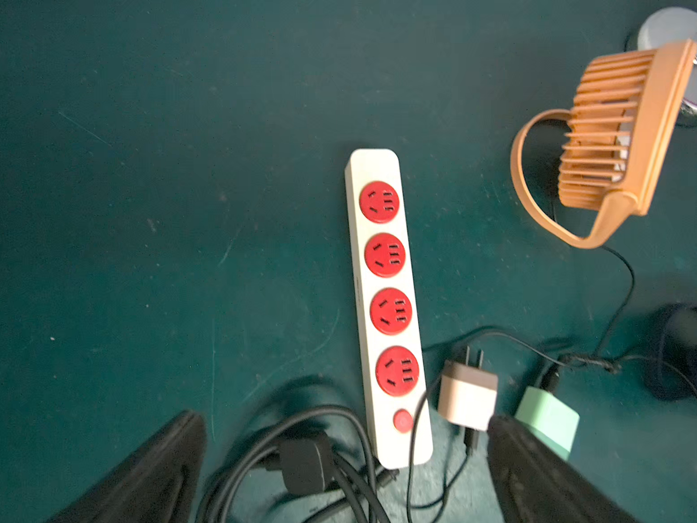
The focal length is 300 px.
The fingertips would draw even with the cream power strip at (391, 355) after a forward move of 12.0 centimetres.
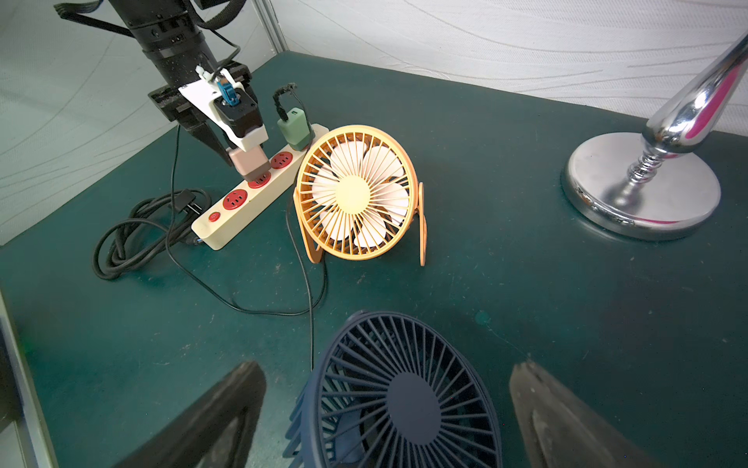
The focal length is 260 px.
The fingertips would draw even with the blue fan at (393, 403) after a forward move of 3.6 centimetres.
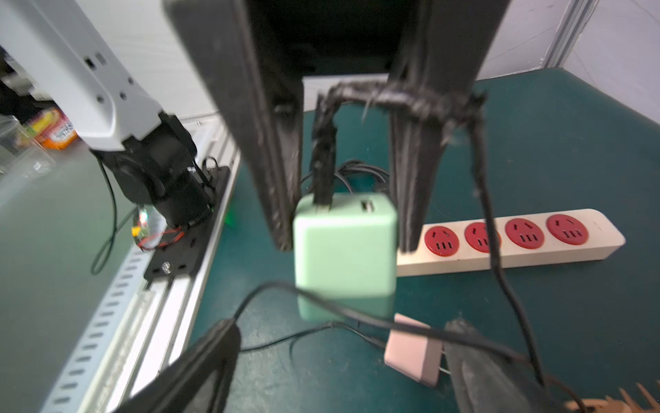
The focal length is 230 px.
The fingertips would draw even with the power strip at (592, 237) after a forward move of 15.0 centimetres.
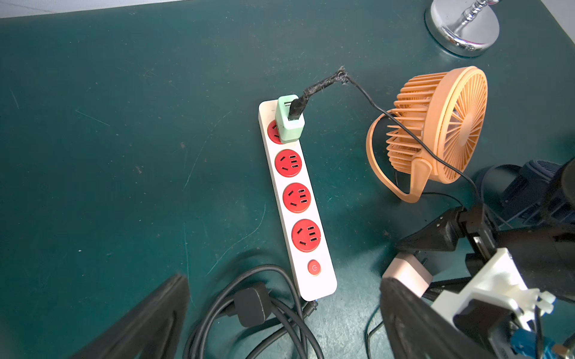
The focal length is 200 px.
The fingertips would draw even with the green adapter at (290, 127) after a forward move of 16.6 centimetres.
